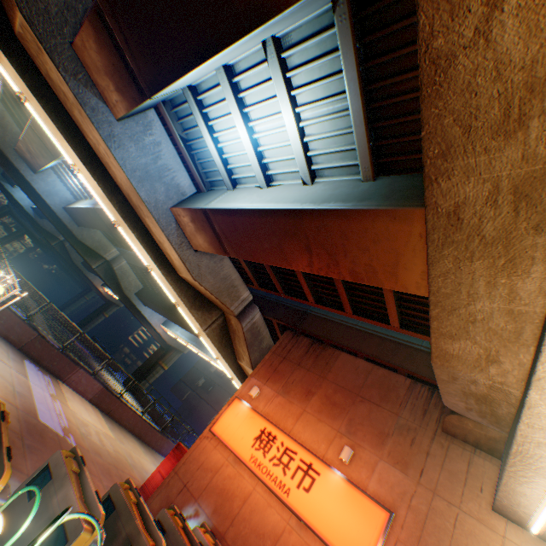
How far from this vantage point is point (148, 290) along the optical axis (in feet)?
103

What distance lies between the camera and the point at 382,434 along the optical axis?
903 cm

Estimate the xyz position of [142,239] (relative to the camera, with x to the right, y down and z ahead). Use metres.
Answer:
(-5.66, -1.46, 11.79)

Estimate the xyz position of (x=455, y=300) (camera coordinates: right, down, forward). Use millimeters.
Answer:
(2979, 453, 4465)

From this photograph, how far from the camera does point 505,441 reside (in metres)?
6.95

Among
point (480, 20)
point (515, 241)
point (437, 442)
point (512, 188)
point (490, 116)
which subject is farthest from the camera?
point (437, 442)

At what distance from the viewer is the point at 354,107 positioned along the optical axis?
18.2ft

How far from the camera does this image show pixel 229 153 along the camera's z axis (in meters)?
9.21

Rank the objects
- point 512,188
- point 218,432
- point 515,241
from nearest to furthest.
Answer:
point 512,188
point 515,241
point 218,432

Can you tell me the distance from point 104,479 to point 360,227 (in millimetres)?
11019

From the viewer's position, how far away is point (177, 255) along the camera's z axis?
11.6 meters

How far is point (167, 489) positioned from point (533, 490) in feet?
35.3

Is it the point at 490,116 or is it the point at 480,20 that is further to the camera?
the point at 490,116

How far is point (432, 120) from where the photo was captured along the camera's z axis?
314 centimetres

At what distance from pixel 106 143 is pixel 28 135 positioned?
14.2m

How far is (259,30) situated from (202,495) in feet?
42.4

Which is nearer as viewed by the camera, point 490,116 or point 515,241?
point 490,116

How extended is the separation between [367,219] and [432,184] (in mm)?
1995

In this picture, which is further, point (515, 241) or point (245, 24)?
point (245, 24)

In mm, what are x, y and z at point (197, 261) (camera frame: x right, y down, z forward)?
(-3397, -518, 12281)

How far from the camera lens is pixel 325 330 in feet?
44.0

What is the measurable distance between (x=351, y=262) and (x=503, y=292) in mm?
3113

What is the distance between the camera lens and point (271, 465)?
9266mm
